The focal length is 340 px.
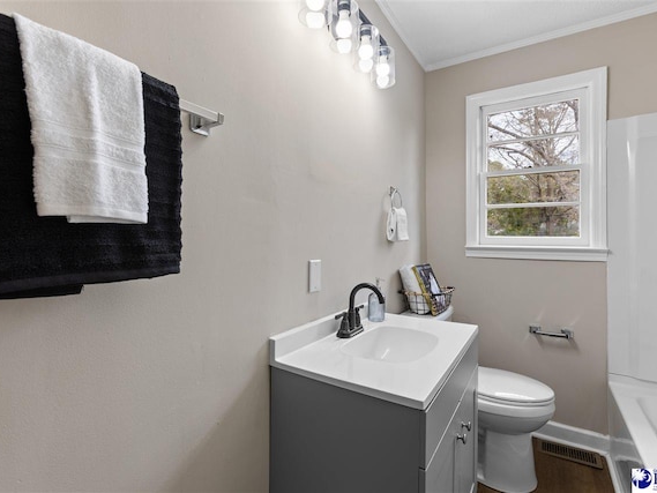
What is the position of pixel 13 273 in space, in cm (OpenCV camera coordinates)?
(-45, 4, 50)

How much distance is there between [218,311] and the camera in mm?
940

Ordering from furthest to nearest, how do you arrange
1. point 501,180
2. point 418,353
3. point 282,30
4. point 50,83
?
point 501,180
point 418,353
point 282,30
point 50,83

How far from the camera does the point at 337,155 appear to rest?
1.43 meters

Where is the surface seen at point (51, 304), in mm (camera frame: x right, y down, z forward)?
(-502, 105, 635)

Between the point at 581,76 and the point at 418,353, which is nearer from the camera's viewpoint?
the point at 418,353

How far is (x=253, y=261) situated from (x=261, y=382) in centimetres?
38

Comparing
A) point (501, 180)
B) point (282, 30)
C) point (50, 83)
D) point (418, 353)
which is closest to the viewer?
point (50, 83)

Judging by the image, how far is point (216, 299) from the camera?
933mm

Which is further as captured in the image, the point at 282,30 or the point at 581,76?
the point at 581,76

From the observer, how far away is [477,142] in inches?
90.6

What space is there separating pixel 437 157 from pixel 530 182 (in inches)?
24.5

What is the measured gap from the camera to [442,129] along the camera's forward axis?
241 centimetres

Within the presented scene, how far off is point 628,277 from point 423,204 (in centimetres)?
122

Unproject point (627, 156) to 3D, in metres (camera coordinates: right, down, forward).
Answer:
(1.62, -0.49, 1.83)

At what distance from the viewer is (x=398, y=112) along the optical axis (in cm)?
202

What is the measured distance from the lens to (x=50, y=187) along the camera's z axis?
51cm

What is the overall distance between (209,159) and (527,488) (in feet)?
6.62

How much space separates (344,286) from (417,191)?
1121 mm

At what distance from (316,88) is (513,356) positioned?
197 centimetres

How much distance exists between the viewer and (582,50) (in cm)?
198

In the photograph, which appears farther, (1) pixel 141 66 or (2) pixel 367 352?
(2) pixel 367 352

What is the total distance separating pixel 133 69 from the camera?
63 centimetres
